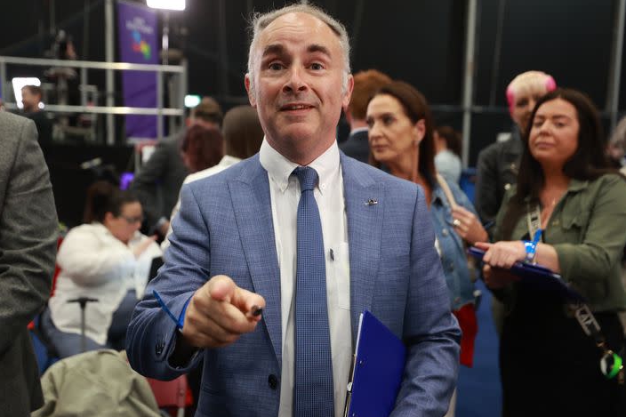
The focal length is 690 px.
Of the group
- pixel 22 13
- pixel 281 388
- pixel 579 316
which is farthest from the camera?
pixel 22 13

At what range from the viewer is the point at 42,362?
4486 mm

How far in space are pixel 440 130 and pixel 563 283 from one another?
172 inches

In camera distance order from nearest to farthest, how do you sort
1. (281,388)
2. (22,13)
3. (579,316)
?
(281,388), (579,316), (22,13)

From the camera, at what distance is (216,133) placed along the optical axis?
3659 millimetres

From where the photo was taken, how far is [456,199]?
2627mm

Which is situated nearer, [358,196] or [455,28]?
[358,196]

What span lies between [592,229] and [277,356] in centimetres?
148

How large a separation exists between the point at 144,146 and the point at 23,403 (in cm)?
571

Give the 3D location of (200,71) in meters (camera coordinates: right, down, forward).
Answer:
(-1.87, -2.28, 11.45)

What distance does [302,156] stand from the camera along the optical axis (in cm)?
142

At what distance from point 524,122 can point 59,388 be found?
7.34 feet

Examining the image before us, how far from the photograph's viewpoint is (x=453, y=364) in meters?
1.46

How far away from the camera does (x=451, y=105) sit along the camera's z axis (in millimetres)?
12079

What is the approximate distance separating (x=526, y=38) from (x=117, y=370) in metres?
10.4

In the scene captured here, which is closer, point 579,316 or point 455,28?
point 579,316

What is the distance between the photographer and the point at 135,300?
12.3 ft

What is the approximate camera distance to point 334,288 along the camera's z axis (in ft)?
4.50

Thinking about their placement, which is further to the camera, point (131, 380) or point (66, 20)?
point (66, 20)

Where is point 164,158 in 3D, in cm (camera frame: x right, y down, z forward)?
(-97, -32, 447)

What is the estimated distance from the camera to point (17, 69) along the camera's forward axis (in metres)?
9.93

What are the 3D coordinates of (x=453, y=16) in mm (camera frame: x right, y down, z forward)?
(2432, -3335, 11917)

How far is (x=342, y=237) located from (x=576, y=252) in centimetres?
116
